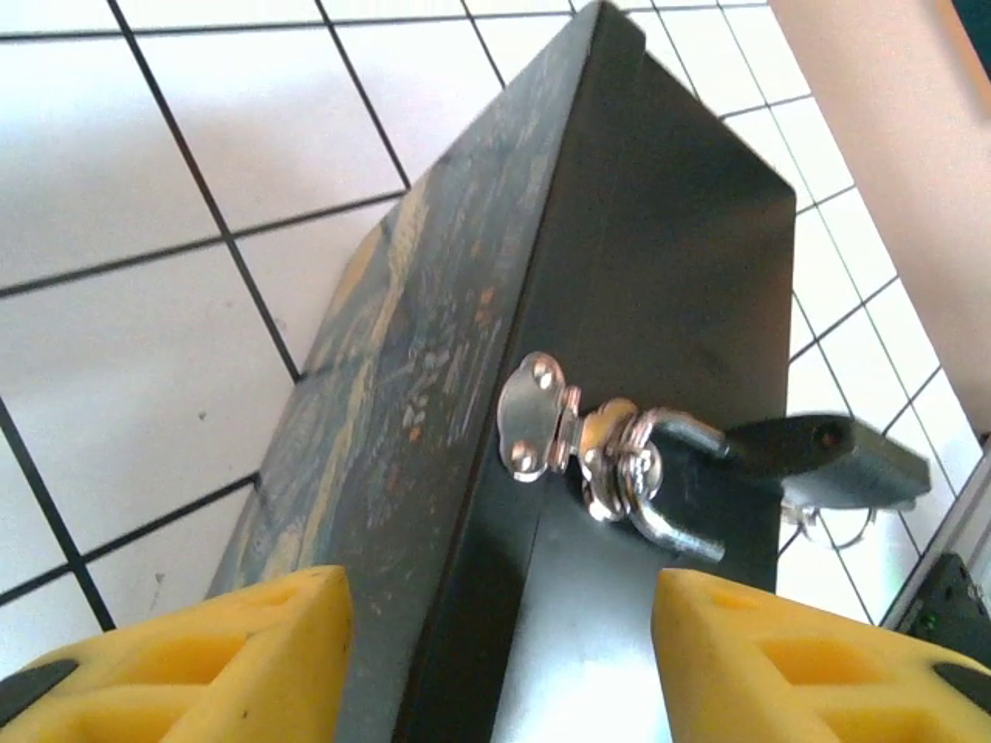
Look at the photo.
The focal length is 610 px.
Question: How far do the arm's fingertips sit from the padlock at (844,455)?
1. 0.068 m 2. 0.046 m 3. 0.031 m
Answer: 1

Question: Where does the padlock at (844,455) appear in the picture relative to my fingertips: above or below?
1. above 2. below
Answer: 1

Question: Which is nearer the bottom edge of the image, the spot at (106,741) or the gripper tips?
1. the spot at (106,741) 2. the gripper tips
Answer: 1

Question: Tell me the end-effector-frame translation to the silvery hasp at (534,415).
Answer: 0.006 m to the right; 0.018 m up; 0.024 m forward

